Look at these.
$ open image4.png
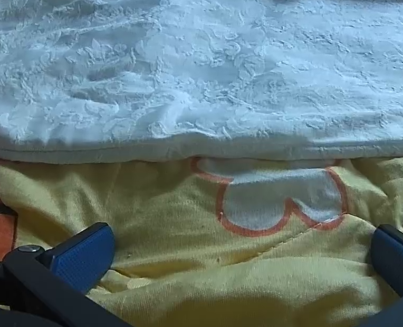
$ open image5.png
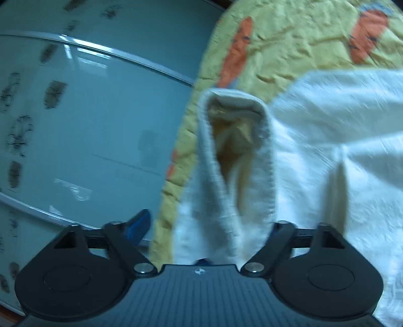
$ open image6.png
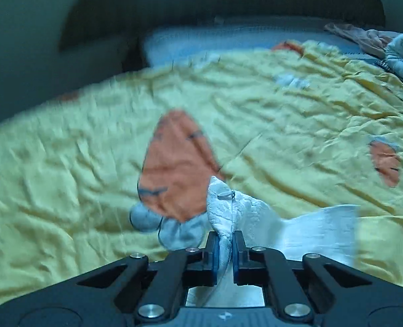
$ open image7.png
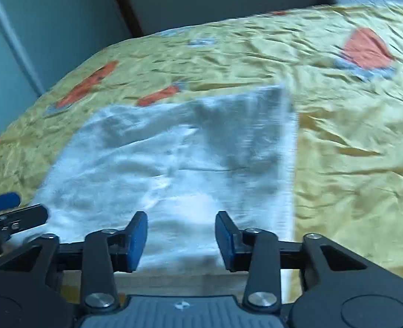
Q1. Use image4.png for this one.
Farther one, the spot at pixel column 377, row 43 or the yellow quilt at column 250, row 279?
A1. The spot at pixel column 377, row 43, it's more distant.

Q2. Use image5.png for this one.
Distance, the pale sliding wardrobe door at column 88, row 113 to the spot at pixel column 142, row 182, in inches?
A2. roughly 15.0 in

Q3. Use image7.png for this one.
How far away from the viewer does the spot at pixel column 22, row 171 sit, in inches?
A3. Estimated at 15.2 in.

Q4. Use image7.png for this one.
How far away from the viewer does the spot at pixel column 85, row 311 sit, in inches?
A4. Looks like 2.1 in.

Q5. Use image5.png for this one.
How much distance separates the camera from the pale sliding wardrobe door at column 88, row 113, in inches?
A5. Its depth is about 25.5 in.

